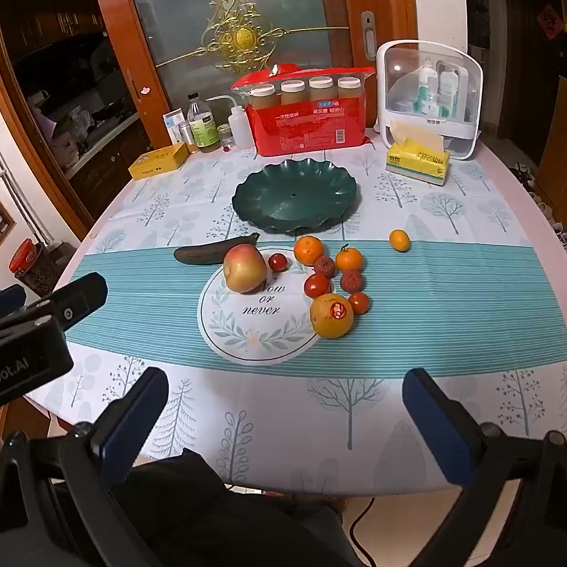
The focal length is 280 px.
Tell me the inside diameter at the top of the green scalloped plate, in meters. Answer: 0.216
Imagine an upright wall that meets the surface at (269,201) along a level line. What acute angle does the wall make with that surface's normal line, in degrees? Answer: 1
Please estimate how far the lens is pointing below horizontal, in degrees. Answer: 51
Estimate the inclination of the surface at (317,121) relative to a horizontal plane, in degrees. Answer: 83
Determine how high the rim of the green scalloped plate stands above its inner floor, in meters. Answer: 0.017
